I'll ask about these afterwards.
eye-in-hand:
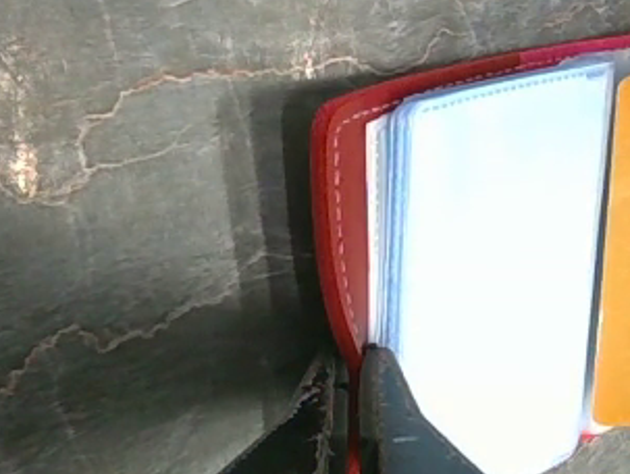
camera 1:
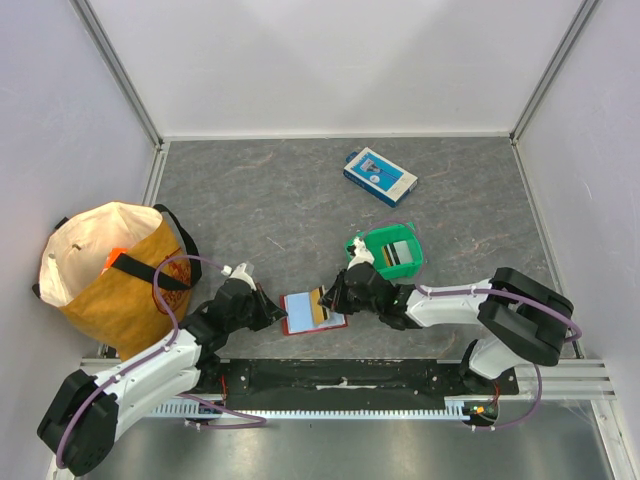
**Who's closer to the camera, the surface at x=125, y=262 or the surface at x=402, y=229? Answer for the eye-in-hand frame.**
surface at x=125, y=262

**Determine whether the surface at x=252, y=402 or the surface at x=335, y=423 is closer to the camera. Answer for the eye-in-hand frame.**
surface at x=335, y=423

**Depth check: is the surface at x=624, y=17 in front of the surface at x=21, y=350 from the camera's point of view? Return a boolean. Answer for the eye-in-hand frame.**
false

